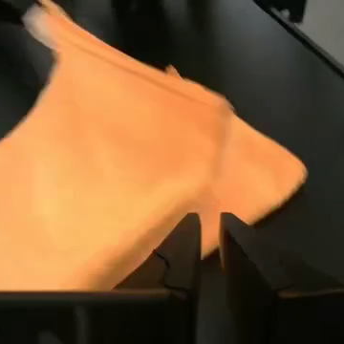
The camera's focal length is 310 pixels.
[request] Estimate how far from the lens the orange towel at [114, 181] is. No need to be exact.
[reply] approx. 196 millimeters
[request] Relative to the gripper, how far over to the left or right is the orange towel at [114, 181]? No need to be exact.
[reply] left by 54 millimeters
